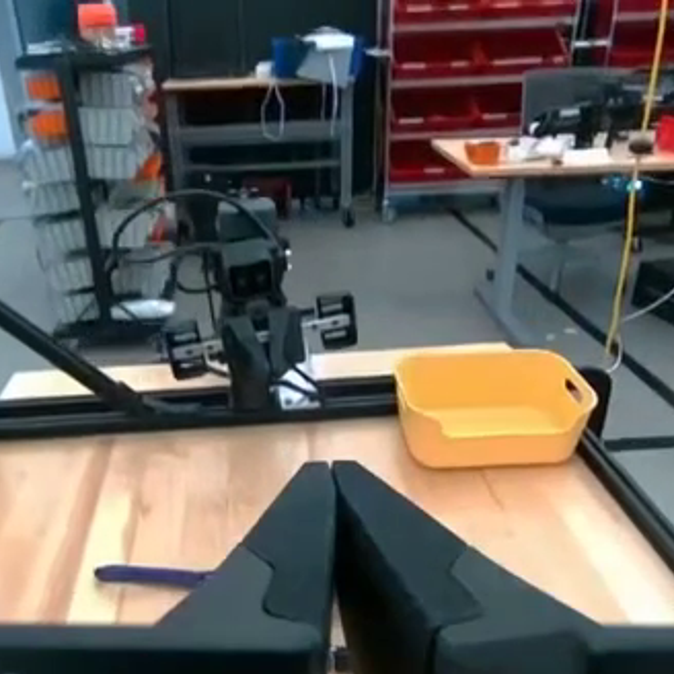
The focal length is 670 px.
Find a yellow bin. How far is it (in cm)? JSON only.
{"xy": [498, 407], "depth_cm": 80.1}
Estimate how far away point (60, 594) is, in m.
0.59
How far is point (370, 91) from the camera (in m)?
4.24
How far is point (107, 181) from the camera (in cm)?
277.1
